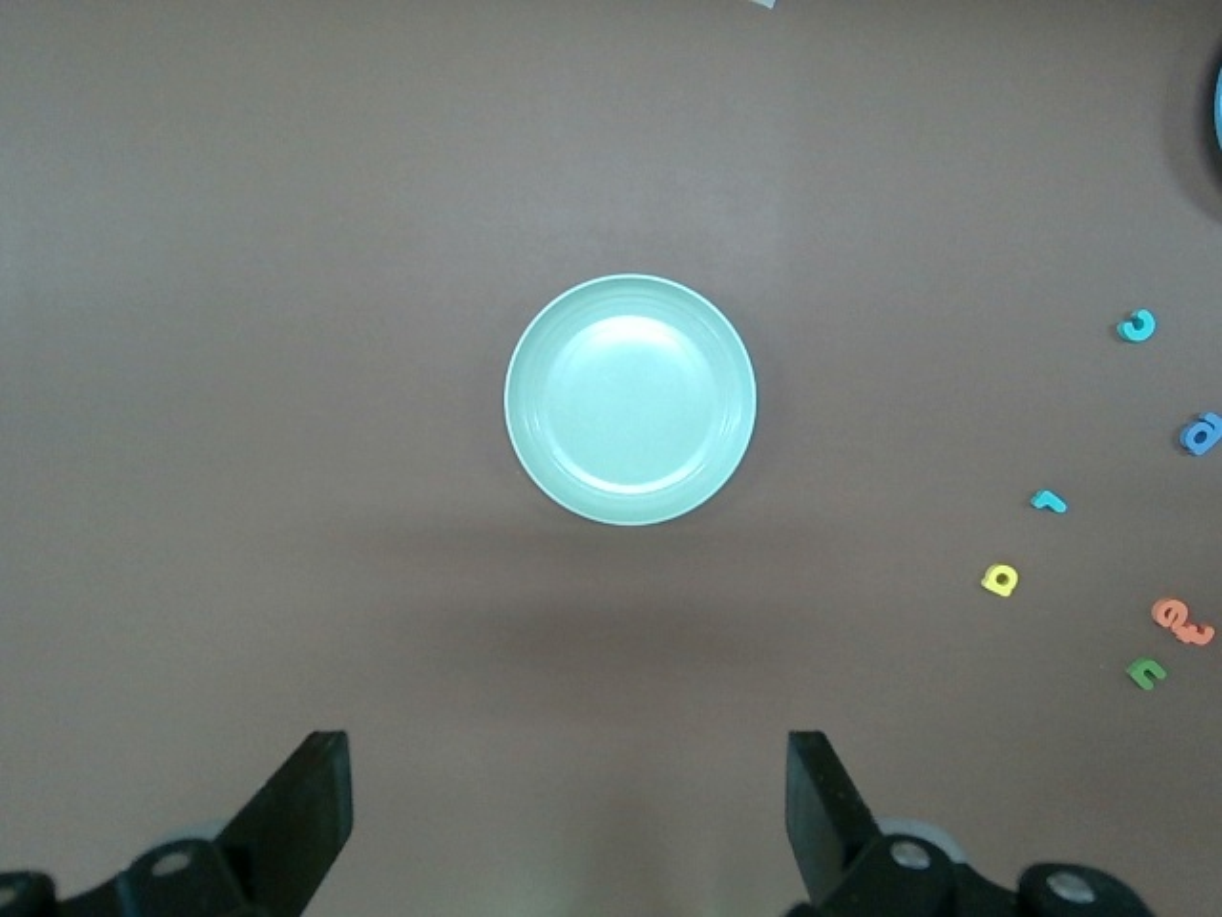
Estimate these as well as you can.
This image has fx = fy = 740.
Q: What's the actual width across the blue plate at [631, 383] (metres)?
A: 0.197 metres
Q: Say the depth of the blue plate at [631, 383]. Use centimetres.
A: 59.8 centimetres
